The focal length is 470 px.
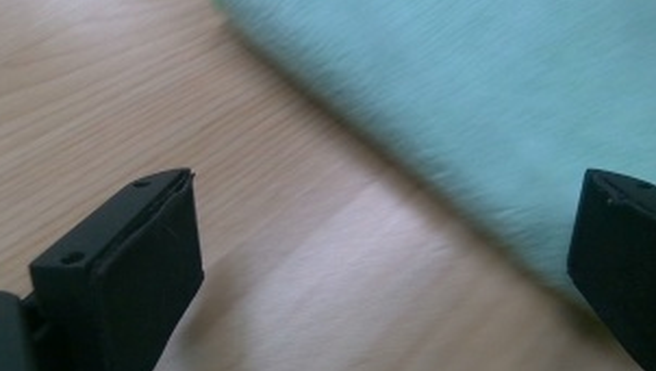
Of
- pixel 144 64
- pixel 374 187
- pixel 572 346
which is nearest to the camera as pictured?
pixel 572 346

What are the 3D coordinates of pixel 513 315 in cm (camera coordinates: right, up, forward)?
(4.4, -3.1, 10.8)

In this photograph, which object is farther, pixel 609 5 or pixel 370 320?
pixel 609 5

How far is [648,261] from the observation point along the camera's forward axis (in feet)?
0.245

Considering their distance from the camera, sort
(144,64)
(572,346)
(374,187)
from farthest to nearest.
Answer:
1. (144,64)
2. (374,187)
3. (572,346)

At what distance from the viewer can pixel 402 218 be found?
0.396ft

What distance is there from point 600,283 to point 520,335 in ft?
0.086

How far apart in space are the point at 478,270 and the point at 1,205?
122 millimetres

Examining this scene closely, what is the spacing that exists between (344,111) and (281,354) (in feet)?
0.221

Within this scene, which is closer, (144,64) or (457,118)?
(457,118)

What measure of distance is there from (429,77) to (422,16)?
0.96 inches

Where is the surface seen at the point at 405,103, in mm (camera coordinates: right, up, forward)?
(21, 23, 130)

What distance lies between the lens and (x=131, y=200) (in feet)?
0.277

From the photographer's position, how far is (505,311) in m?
0.108

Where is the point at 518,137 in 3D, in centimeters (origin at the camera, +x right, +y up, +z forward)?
(5.1, 1.3, 12.4)

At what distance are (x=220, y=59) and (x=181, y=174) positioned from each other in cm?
6.5

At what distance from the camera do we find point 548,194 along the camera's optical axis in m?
0.116

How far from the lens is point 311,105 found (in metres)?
0.139

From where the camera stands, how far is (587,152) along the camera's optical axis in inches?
4.46

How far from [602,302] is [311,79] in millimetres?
94

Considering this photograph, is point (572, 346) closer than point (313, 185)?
Yes

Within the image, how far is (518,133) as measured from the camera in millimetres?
125

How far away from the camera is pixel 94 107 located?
0.139m
